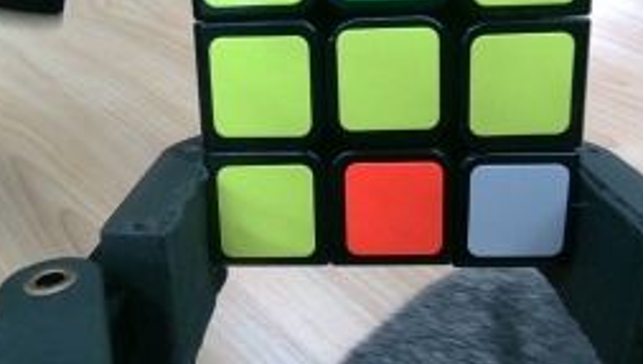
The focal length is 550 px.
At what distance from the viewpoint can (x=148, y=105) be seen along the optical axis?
30.9 centimetres

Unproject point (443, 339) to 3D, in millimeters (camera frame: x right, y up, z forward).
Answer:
(37, -48, 171)

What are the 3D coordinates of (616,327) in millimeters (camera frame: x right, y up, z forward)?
(40, -20, 75)

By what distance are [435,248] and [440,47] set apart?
0.032 meters

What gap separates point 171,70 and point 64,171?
0.097 m

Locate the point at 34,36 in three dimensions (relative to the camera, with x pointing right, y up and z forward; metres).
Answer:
(-0.192, 0.097, 0.367)

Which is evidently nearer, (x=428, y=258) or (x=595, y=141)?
(x=428, y=258)

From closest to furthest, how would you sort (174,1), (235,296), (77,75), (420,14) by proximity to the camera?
(420,14) → (235,296) → (77,75) → (174,1)

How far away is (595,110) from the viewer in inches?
12.08

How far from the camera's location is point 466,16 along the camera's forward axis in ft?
0.256

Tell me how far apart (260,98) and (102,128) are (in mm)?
235

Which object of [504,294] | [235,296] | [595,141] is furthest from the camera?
[595,141]

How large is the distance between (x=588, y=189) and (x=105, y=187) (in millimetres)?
228

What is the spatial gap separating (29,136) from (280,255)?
248 millimetres

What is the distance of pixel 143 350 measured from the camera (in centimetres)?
7.4

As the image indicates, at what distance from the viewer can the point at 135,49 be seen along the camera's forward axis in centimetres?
35.5

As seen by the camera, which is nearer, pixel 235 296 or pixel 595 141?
pixel 235 296

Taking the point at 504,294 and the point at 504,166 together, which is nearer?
the point at 504,166

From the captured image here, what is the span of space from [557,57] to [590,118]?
0.823ft

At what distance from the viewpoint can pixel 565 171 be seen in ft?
0.278

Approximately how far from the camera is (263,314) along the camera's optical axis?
0.211 metres

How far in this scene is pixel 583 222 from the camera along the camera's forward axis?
85 millimetres

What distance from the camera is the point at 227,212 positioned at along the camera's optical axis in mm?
89
